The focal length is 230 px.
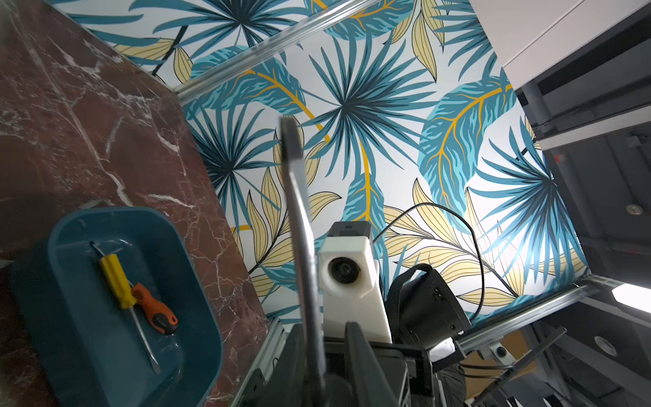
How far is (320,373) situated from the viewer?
66mm

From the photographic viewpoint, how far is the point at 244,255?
2.419ft

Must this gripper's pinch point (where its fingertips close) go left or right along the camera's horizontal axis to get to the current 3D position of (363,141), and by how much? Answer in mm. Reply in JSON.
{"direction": "right", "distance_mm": 121}

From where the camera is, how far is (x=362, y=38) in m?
0.721

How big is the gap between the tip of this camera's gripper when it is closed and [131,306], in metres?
0.332

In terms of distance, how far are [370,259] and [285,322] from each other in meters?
0.690

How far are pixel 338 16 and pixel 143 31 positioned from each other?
1.742 feet

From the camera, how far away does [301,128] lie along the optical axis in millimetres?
726

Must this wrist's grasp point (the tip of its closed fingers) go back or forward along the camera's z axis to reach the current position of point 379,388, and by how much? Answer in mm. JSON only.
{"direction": "back", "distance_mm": 36}

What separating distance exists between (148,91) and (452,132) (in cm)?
83.1

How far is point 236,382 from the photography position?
1.450 feet

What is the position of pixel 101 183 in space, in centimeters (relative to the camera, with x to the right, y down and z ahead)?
(-33.6, -2.7, 34.1)

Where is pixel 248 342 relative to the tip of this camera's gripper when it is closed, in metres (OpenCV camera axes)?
(-0.178, 0.254, 0.433)

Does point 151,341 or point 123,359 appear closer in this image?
point 123,359

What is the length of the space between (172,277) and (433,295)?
365 millimetres

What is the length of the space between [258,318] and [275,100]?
24.14 inches

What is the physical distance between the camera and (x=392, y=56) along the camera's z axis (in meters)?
0.713

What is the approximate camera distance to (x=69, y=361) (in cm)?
19.8

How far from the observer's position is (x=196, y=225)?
1.716 feet

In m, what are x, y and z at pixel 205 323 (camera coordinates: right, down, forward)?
(-0.184, 0.175, 0.352)

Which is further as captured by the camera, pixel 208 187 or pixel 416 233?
pixel 416 233

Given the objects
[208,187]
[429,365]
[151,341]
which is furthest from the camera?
[208,187]

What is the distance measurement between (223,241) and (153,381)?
13.27 inches

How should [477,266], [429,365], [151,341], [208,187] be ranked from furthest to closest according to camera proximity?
[477,266]
[208,187]
[151,341]
[429,365]

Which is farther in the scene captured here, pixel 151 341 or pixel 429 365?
pixel 151 341

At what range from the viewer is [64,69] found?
359 millimetres

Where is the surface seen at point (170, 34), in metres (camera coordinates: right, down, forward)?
(-0.380, -0.388, 0.560)
